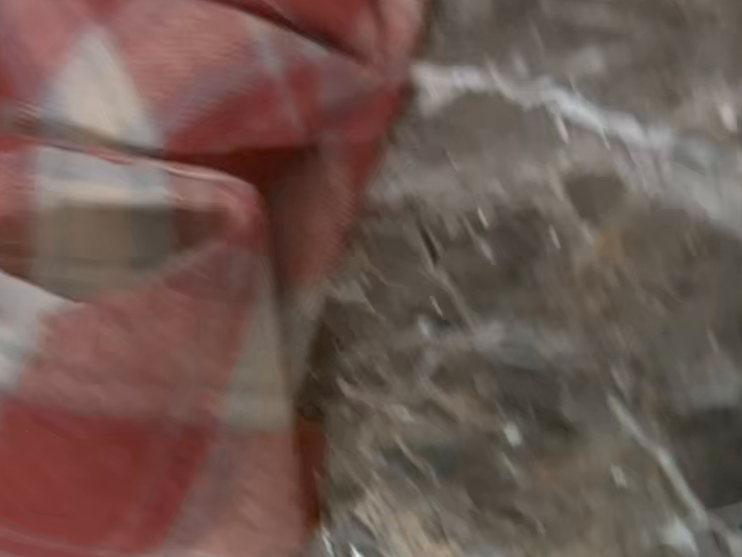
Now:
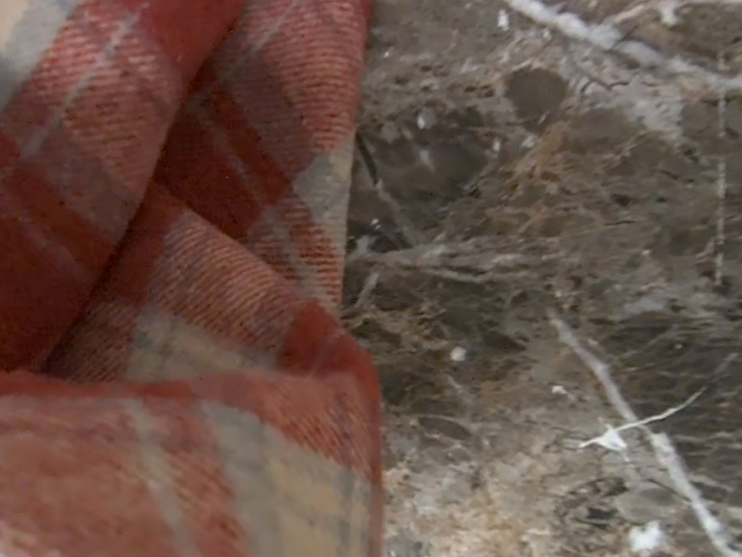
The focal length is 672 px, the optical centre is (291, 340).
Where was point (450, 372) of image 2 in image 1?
[505, 453]
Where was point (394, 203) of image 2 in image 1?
[455, 291]
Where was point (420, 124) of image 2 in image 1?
[482, 220]
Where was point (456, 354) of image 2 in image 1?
[511, 435]
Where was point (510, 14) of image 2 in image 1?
[568, 122]
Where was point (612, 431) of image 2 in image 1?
[680, 528]
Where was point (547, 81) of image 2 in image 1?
[604, 180]
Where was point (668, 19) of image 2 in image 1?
[729, 120]
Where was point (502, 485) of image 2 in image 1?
out of view
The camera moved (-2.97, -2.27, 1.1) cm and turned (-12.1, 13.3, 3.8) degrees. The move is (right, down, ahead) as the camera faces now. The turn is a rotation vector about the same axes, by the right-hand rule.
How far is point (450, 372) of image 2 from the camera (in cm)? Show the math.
Match in image 1: (505, 453)
Lens distortion: small
With the camera's turn undone = (505, 453) rotated by (12.1, -13.3, -3.8) degrees = (342, 299)
Parallax in x = 342 - 450 = -108 px
Pixels from centre = 342 - 291 = 51 px
Depth = (focal length * move right - pixels from centre * move ahead) / parallax = (672 * (-2.97) - 51 * 1.1) / (-108) = (-1995.84 - 56.1) / (-108) = -2051.94 / (-108) = 19.0 cm
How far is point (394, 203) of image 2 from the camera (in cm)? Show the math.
Match in image 1: (455, 291)
Lens distortion: small, but non-square pixels can throw off triangulation
Estimated depth ~ 19.2 cm
